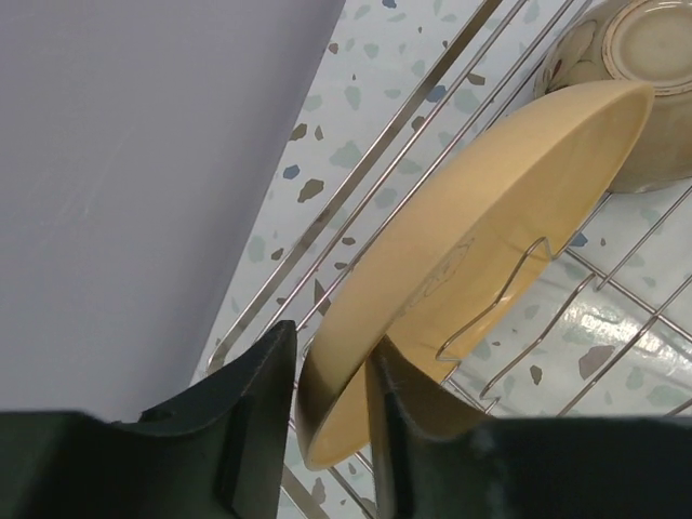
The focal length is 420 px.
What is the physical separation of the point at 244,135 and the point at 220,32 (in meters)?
0.080

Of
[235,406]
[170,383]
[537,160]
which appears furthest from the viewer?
[170,383]

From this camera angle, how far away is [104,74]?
0.244 meters

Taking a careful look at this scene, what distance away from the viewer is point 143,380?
0.364 m

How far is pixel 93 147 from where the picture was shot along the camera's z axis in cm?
25.5

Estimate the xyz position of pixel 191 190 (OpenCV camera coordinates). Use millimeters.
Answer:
(-128, -57, 334)

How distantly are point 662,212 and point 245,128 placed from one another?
0.309 meters

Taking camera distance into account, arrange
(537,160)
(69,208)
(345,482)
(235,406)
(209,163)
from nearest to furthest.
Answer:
(235,406) → (537,160) → (69,208) → (345,482) → (209,163)

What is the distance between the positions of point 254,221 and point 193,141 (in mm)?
84

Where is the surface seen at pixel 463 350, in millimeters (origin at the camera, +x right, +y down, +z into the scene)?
(68, 54, 258)

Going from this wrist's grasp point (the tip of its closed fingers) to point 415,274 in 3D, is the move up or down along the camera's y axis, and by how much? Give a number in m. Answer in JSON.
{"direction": "up", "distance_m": 0.022}

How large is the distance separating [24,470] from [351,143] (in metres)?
0.330

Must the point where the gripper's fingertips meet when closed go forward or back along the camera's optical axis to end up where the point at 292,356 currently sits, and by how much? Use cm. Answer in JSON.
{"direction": "back", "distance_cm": 1.9}

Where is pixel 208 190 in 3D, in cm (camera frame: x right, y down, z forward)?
(-12.0, -6.0, 34.7)

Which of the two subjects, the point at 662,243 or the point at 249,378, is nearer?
the point at 249,378

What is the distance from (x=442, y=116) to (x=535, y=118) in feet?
0.726

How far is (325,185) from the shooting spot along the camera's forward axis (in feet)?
1.130

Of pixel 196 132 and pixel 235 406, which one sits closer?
pixel 235 406

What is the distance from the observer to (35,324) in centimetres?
26.5

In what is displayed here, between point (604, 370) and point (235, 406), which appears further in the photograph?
point (604, 370)

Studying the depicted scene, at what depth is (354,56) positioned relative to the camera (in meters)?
0.349

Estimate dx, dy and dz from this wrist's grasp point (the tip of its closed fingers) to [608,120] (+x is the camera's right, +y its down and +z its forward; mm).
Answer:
(101, -76, 4)

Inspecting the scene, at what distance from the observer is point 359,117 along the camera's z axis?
34.1 cm

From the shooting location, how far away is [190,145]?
0.317 meters

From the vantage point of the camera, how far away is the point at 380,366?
10.3 cm

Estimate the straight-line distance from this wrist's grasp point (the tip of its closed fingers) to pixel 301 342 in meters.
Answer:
0.196
